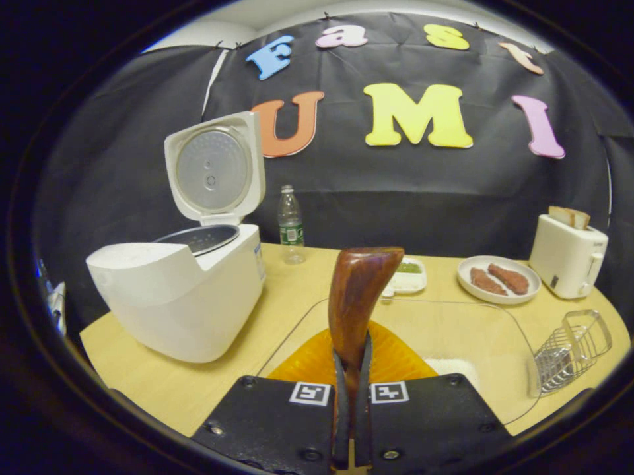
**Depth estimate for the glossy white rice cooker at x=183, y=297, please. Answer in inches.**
7.0 inches

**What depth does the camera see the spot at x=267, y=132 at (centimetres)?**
67.3 centimetres

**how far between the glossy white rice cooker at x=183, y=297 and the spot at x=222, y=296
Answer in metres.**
0.066 metres

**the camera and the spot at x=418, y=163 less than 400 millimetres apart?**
No

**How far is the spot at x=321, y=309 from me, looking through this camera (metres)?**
0.364 metres

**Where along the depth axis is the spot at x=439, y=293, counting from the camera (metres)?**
0.355 metres

